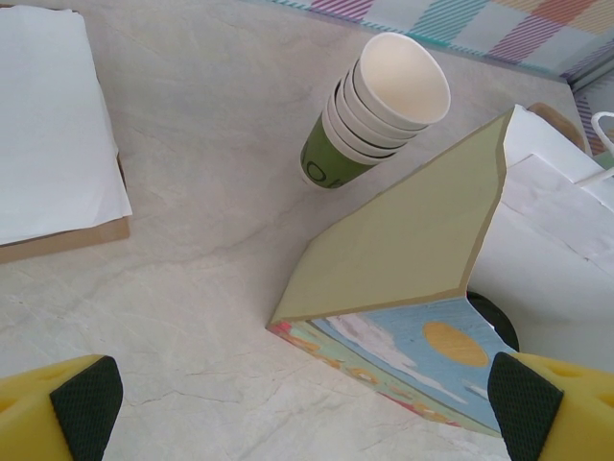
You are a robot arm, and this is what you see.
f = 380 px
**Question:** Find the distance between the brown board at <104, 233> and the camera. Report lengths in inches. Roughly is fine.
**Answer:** 12 inches

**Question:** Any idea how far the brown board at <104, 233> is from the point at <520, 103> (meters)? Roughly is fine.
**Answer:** 0.69 meters

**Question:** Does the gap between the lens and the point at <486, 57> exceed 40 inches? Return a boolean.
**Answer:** false

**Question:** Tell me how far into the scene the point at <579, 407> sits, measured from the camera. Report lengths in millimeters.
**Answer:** 64 millimeters

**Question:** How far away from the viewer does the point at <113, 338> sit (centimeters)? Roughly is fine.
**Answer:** 33 centimeters

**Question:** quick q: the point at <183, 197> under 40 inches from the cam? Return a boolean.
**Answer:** true

